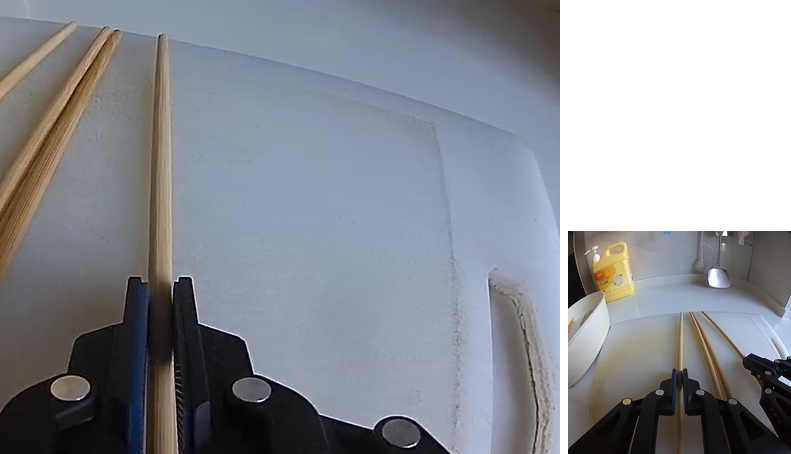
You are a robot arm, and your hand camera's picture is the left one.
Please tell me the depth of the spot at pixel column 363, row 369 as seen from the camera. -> 13.3 cm
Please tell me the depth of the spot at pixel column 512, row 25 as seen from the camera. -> 34.0 cm
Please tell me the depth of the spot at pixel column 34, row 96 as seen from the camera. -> 16.9 cm
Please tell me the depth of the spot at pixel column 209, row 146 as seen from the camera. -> 17.2 cm
